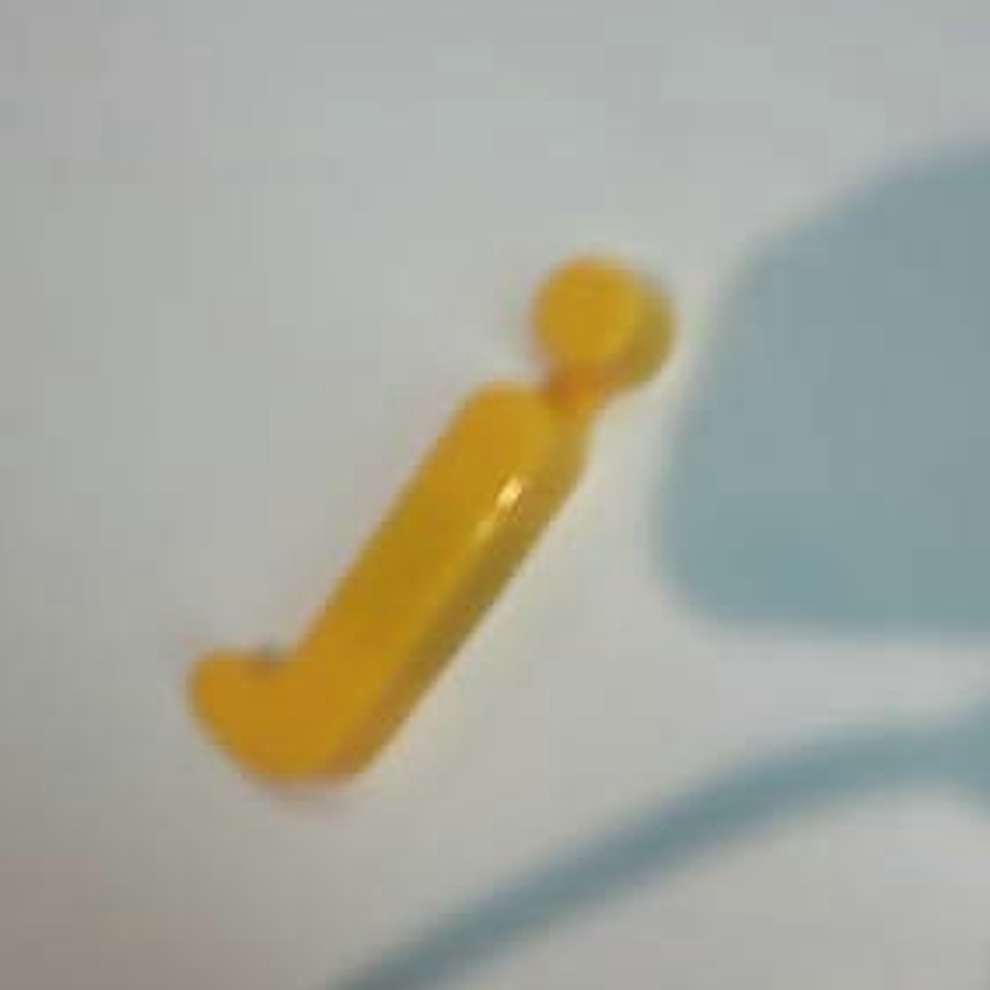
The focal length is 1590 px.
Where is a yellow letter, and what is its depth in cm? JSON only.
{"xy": [407, 596], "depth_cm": 10.0}
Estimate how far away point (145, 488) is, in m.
0.12
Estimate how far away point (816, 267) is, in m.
0.09
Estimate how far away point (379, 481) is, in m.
0.11
